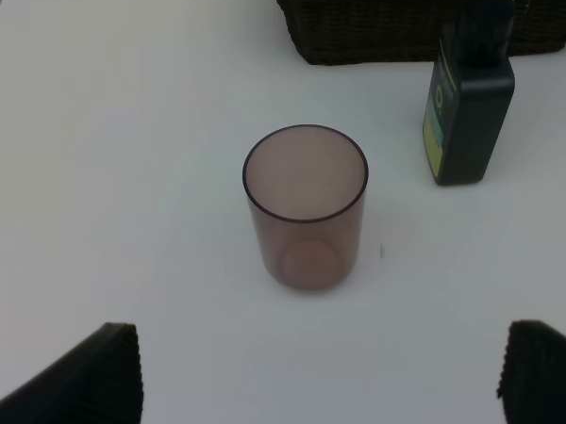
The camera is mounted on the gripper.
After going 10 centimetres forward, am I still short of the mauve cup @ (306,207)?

Yes.

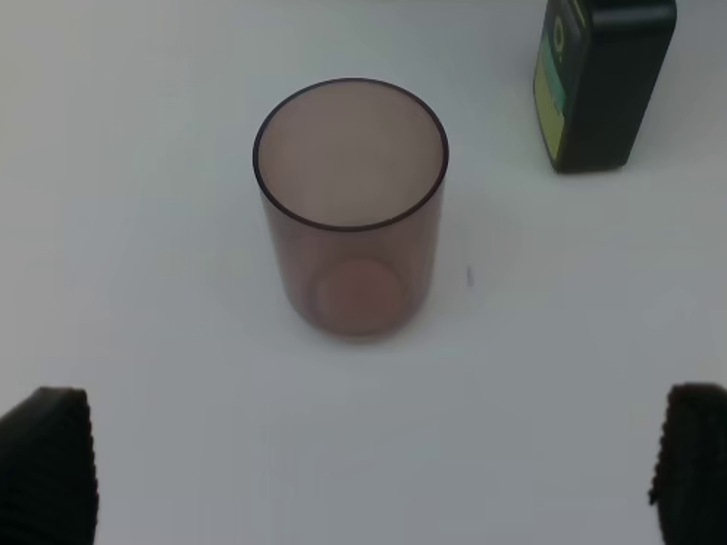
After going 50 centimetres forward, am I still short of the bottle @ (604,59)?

No.

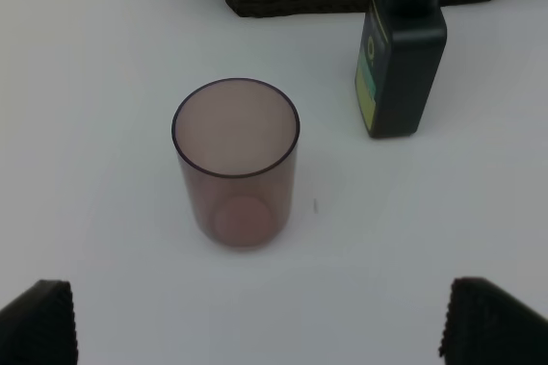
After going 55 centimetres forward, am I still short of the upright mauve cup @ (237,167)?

No.

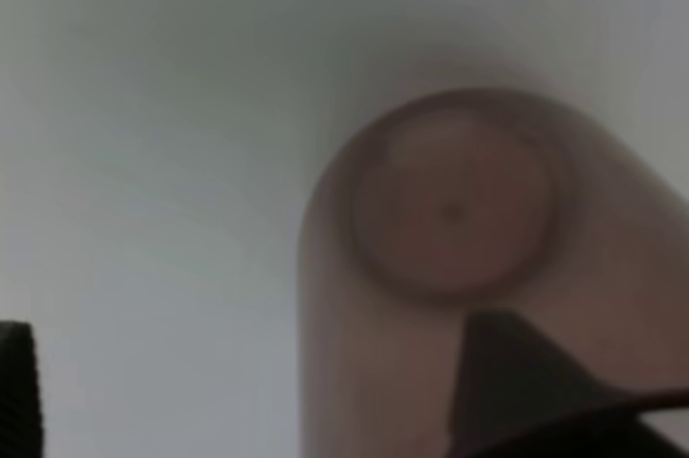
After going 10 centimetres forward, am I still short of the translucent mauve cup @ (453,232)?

No.

